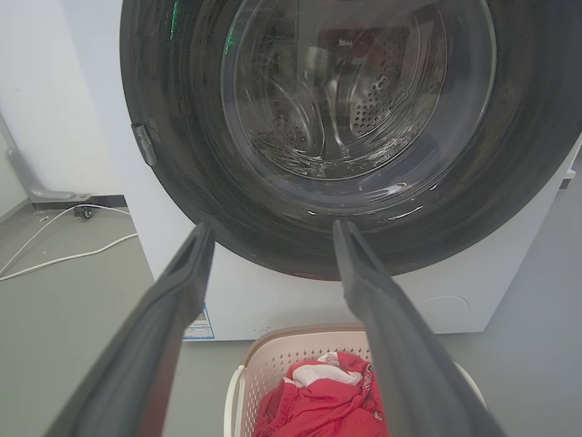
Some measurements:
Relative to the camera, is the spot at (67, 204) nearer than the washing machine door at (538, 152)? (Y/N)

N

camera to the spot at (296, 204) distance pls
Give it in millimeters.

Maybe 410 millimetres.

How far away from the viewer does the spot at (271, 193) sit (millimeters)?

It's roughly 399 millimetres from the lens.

Is the spot at (473, 28) nearer to the camera than the spot at (39, 376), or the other way round?

I'd say the spot at (473, 28).

